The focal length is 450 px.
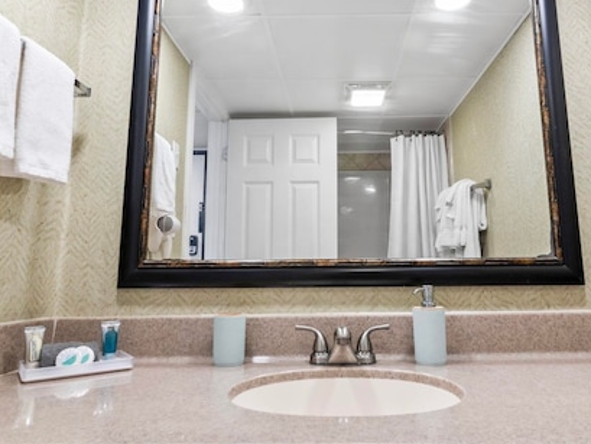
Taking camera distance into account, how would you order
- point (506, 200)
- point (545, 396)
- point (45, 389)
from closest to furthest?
point (545, 396), point (45, 389), point (506, 200)

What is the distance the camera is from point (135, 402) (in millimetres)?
834

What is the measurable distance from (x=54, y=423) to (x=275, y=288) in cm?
61

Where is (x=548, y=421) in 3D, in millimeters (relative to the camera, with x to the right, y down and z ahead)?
(374, 293, 656)

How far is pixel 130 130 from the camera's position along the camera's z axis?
133 cm

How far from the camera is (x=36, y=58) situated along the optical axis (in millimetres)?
1060

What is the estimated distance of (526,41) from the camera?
1256 millimetres

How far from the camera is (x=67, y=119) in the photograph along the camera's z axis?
1154 mm

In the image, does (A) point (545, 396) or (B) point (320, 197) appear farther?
(B) point (320, 197)

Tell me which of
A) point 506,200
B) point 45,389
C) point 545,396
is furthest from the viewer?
point 506,200

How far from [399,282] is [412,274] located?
0.04 metres

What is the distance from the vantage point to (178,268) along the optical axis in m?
1.27

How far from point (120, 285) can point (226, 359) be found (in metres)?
0.37

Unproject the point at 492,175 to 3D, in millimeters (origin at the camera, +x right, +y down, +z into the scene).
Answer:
(558, -132, 1231)

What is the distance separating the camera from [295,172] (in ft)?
4.17

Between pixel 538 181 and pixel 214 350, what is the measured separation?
3.21 feet

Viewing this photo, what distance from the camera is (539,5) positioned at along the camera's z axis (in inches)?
49.2

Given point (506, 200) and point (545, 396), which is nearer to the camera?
point (545, 396)

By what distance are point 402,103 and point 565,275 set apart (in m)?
0.65

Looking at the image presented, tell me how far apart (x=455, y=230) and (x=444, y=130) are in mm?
285

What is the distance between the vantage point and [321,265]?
124 cm

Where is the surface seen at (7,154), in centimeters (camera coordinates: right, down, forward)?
(-58, -14, 97)

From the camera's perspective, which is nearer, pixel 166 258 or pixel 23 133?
pixel 23 133
